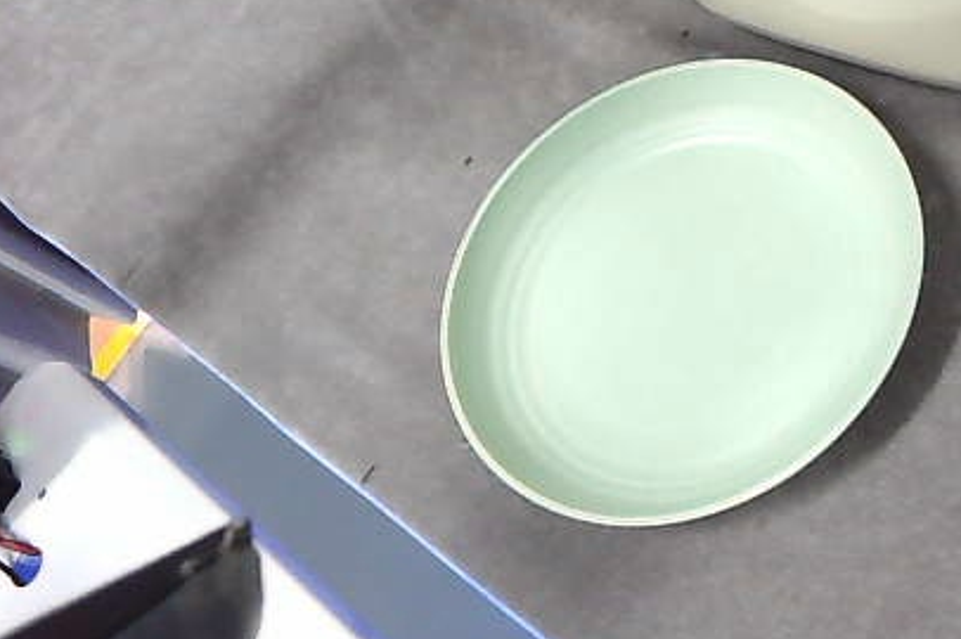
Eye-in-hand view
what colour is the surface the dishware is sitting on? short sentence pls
The surface is grey.

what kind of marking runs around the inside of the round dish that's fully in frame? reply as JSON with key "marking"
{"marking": "faint concentric rings"}

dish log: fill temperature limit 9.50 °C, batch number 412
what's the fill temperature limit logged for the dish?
9.50 °C

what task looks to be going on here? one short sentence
It looks like a tabletop manipulation task involving dishes, though the exact step isn't clear.

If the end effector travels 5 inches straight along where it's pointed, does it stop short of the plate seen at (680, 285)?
yes

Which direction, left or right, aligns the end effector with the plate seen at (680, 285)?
right

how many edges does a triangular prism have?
9 edges

